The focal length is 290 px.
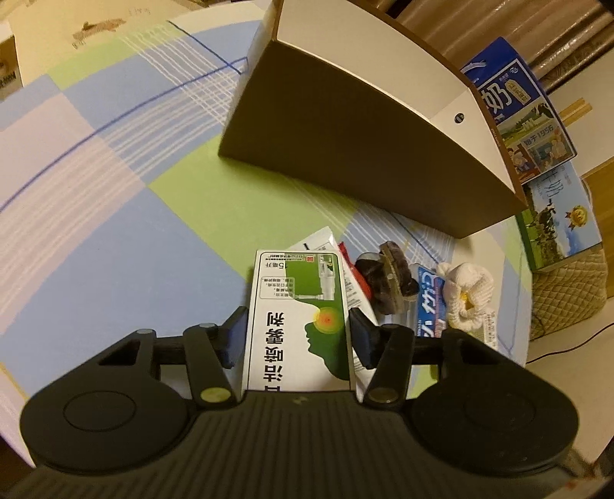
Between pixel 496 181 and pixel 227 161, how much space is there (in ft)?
0.84

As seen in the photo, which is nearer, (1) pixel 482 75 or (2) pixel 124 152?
(2) pixel 124 152

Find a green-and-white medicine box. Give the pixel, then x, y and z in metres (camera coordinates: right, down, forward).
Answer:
(296, 315), at (-0.002, 0.034, 0.135)

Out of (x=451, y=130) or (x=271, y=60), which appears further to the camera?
(x=451, y=130)

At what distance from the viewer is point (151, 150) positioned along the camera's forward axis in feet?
0.65

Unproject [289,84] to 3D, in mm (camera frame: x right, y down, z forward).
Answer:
(-7, -100, 159)

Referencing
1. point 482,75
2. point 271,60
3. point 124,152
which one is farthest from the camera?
point 482,75

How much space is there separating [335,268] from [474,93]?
1.405ft

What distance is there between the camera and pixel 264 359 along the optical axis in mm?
122

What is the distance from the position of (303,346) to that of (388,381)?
0.214 ft

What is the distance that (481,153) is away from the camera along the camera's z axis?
1.134ft

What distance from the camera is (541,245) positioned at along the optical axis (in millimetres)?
474

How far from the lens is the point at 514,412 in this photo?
0.140 feet

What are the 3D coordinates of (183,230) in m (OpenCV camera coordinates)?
(-0.083, -0.009, 0.191)

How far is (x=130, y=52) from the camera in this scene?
21.5 centimetres

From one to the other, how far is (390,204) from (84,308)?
0.29 metres

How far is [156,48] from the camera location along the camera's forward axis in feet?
0.77

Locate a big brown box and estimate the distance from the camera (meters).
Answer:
(368, 146), 0.211 meters

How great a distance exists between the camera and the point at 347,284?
212 mm
